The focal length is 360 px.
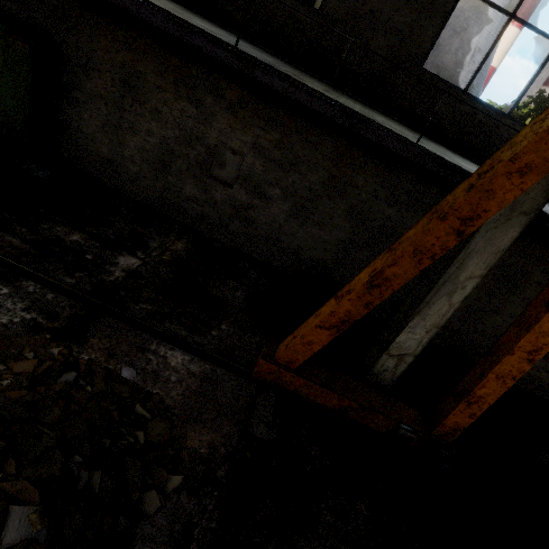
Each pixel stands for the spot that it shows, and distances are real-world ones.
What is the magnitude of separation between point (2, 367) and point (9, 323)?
70cm

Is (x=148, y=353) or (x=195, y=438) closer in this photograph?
(x=195, y=438)

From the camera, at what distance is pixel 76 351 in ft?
16.5

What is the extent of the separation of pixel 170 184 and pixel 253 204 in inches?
75.9

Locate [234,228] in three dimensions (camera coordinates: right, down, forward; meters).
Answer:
(-0.90, -1.08, 8.37)

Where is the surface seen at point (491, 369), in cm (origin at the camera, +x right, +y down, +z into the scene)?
(264, 116, 422)

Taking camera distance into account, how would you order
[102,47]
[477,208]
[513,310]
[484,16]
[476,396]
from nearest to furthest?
1. [477,208]
2. [476,396]
3. [102,47]
4. [513,310]
5. [484,16]

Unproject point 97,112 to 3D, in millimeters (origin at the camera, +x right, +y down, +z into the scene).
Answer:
(-3705, -3425, 7764)

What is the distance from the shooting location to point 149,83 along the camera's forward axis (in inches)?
284

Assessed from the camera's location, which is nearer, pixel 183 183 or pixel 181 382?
pixel 181 382

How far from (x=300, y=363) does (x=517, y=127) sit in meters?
5.73

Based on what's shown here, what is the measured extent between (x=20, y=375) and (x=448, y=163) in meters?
5.77

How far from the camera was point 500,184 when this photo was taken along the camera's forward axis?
2.84m

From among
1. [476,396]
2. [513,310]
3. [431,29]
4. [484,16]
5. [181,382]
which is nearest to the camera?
[476,396]

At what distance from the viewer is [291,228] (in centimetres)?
804

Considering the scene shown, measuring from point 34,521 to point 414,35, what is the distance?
7.90 metres

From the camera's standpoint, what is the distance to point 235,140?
24.2 feet

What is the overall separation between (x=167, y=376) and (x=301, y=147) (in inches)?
191

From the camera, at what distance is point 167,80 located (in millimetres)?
7107

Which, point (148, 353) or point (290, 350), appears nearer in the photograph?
point (290, 350)

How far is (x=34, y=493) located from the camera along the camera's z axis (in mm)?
3310

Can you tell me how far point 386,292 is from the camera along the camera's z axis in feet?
12.9

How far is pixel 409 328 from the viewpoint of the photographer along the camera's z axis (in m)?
5.14
